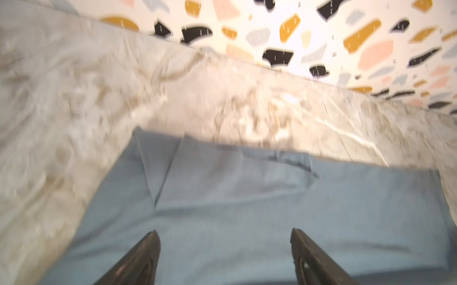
The fingertips would come level with the cloth @ (222,200) after a forward move of 9.3 cm.
